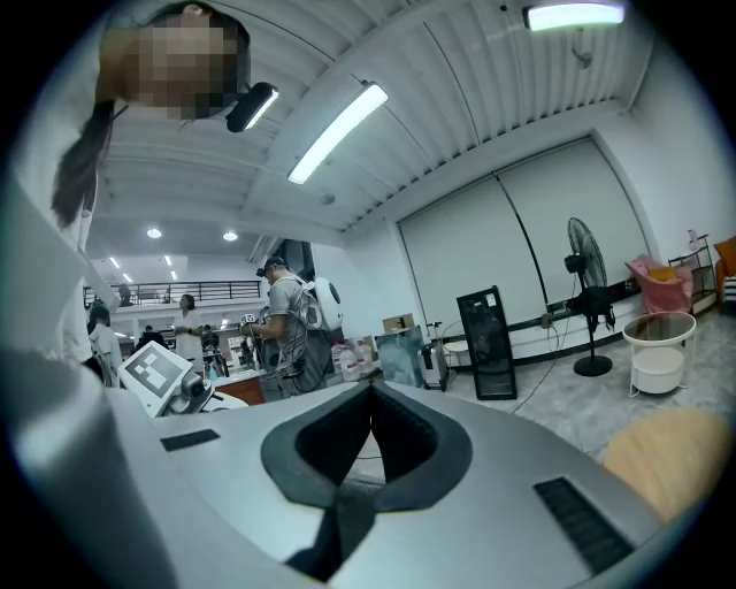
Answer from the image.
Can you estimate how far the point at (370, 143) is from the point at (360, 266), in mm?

Close to 2110 millimeters.

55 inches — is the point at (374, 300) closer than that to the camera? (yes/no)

no

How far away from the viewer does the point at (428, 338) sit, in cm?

The camera is 265.1 centimeters from the point at (428, 338).

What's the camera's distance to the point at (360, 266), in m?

I'd estimate 3.366 meters.

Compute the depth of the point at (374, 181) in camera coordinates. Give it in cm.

Looks like 231.2 centimeters.

